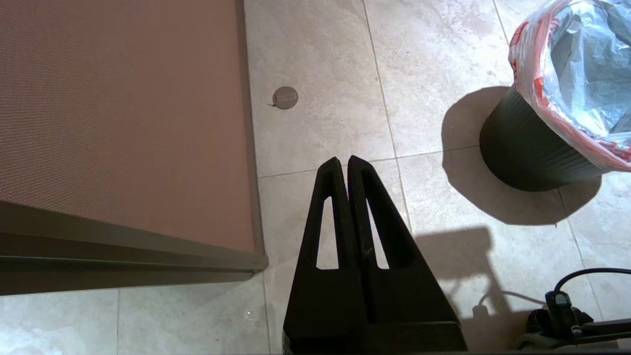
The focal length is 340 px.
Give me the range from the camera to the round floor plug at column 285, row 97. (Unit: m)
The round floor plug at column 285, row 97 is at a depth of 0.785 metres.
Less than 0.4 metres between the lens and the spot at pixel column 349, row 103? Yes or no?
no
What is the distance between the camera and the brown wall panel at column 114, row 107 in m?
The distance between the lens and the brown wall panel at column 114, row 107 is 0.240 metres.
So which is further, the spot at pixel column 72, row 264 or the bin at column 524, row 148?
Between the spot at pixel column 72, row 264 and the bin at column 524, row 148, the greater distance from the camera belongs to the bin at column 524, row 148.
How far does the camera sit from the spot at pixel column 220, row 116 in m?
Along the camera's viewing axis, the spot at pixel column 220, row 116 is 0.516 metres out.
